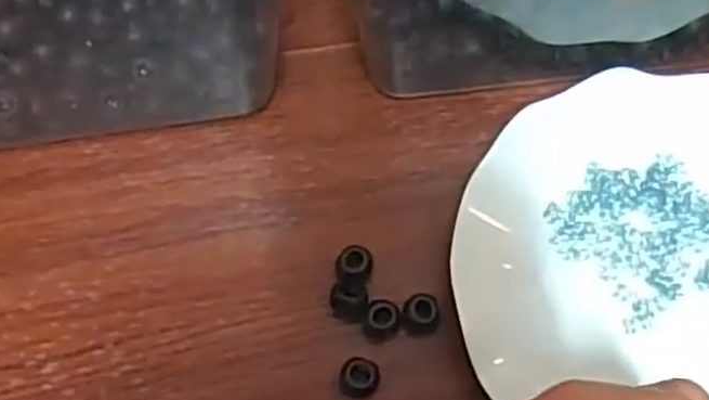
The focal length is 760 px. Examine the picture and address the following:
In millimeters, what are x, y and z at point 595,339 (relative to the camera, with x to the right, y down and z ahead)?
(100, 58, 311)

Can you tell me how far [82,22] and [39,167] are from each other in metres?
0.070

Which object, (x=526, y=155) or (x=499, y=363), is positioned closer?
(x=499, y=363)

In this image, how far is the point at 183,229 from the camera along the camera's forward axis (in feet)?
1.113

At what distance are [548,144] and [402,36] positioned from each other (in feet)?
0.262

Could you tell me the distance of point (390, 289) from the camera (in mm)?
328

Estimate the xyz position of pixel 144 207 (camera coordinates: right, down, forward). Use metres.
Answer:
(-0.094, 0.003, 0.343)

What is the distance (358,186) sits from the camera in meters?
0.352

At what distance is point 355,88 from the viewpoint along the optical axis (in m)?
0.366

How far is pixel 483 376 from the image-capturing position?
0.293 m

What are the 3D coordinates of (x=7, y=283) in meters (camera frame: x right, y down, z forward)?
(-0.150, 0.036, 0.334)

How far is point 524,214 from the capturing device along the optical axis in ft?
1.067

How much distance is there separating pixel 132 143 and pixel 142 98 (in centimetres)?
2.9

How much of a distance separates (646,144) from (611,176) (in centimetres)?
2.3

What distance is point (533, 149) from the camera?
12.99 inches

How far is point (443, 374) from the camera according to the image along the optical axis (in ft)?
1.050

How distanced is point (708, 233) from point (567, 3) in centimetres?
12.4

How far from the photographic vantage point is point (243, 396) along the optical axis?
12.43 inches

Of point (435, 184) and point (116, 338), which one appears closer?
point (116, 338)

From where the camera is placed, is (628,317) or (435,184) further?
(435,184)

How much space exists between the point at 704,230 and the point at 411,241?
0.421 feet
